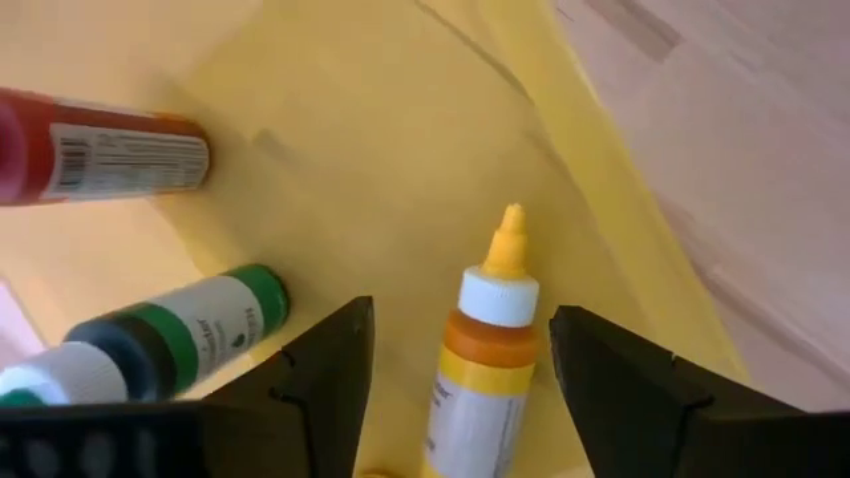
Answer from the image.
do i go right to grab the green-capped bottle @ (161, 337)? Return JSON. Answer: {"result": false}
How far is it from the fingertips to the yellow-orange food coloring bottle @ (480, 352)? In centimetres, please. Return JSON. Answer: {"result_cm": 4.2}
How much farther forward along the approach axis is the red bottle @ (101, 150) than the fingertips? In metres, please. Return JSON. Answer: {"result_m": 0.043}
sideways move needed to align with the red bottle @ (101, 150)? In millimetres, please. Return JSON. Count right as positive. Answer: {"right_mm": -116}
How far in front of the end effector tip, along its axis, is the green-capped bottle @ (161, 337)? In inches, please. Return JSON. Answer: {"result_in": 0.6}
